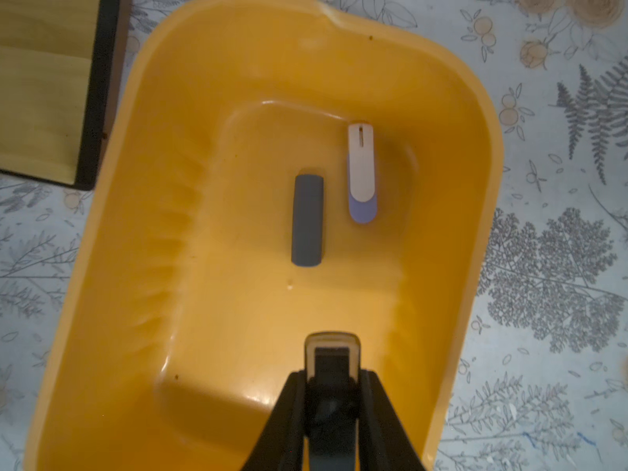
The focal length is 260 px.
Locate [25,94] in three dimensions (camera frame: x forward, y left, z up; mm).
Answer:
(185, 187, 86)

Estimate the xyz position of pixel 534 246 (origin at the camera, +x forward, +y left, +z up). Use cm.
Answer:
(16.8, -14.9, -0.7)

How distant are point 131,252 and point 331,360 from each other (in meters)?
0.118

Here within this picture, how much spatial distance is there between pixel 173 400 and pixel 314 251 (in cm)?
12.9

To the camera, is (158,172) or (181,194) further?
(181,194)

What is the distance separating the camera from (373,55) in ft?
0.401

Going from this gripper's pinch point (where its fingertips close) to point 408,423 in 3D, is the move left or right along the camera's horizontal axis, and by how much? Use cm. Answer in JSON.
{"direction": "right", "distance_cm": 3.9}

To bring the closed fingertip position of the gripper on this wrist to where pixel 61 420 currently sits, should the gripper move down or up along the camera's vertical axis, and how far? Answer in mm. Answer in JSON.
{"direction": "down", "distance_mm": 27}

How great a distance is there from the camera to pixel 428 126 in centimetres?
14.4

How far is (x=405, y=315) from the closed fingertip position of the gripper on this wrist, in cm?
8.1

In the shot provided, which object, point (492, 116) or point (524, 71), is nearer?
point (492, 116)

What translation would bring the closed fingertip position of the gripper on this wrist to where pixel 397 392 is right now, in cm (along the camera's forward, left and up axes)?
(5.2, -4.1, -3.2)

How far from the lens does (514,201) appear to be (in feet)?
0.556

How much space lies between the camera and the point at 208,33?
129 millimetres

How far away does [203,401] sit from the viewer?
0.178 meters

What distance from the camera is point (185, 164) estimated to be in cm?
16.1

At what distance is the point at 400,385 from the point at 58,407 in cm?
16.3

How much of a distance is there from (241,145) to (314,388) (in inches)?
5.82

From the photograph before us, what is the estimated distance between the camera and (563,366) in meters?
0.165

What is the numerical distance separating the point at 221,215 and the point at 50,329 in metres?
0.136

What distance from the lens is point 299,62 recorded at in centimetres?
14.1

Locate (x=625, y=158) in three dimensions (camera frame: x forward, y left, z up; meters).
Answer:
(0.165, -0.213, 0.049)

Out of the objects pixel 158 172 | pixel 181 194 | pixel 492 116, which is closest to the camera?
pixel 492 116

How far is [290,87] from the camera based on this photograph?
0.164 meters

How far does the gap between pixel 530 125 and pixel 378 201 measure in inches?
4.57

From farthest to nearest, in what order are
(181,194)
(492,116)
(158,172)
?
1. (181,194)
2. (158,172)
3. (492,116)
